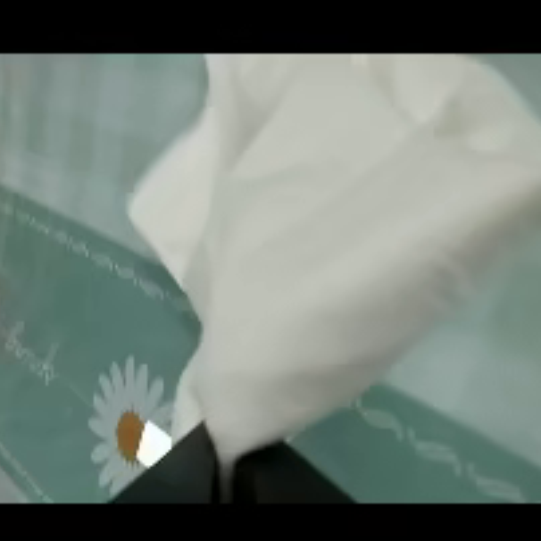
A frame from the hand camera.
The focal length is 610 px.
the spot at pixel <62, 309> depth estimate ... 568 mm
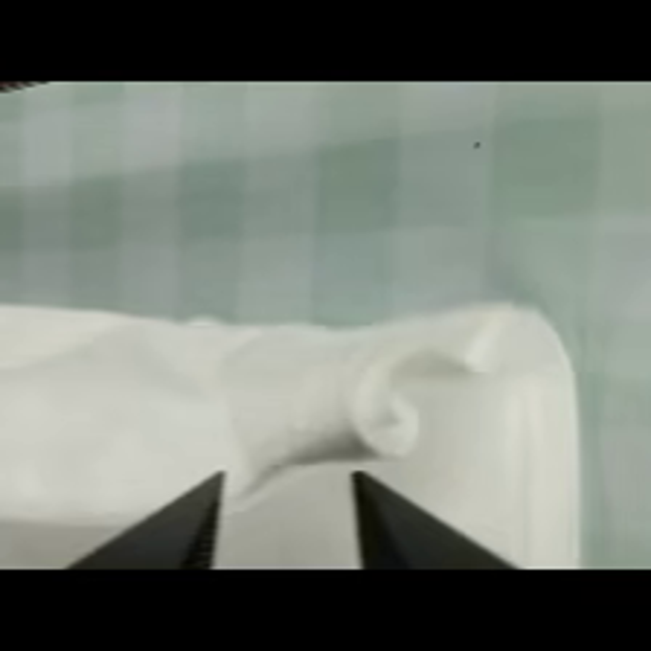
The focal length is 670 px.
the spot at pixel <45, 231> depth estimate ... 408 mm
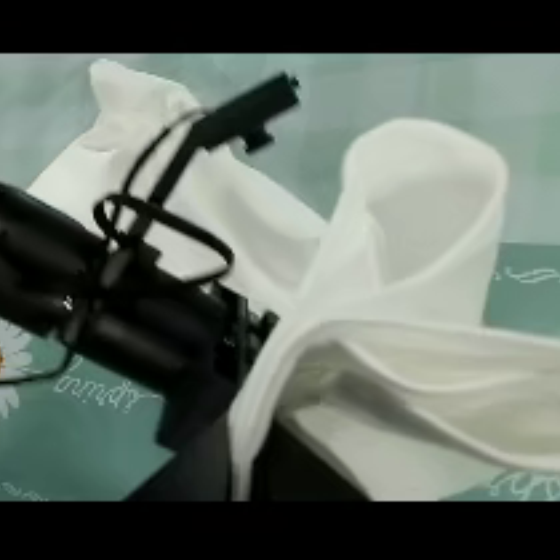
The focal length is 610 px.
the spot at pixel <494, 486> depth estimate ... 362 mm
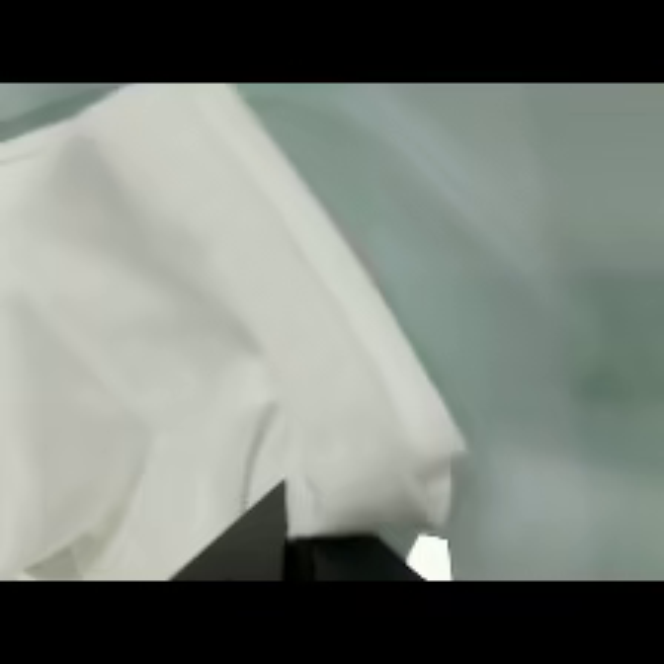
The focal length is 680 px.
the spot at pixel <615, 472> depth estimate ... 157 mm
